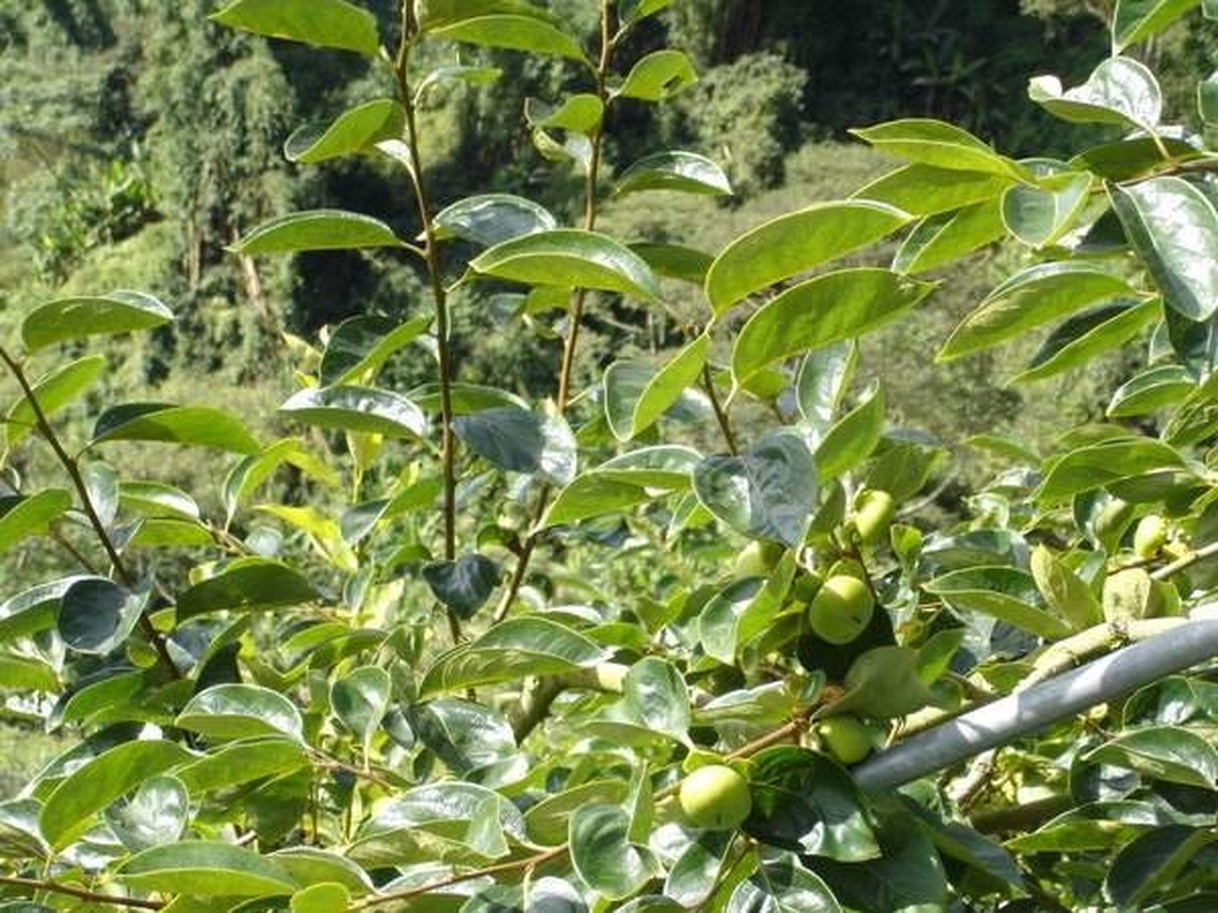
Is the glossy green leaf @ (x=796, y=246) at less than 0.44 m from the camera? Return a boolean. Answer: false
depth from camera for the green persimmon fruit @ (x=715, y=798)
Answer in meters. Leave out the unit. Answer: 0.952
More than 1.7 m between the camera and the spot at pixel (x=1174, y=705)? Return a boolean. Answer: false
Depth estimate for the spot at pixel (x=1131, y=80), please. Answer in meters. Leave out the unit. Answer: 1.192
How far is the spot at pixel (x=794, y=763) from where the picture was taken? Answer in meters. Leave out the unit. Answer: 0.991
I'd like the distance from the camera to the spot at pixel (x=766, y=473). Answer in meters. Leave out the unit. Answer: 0.994
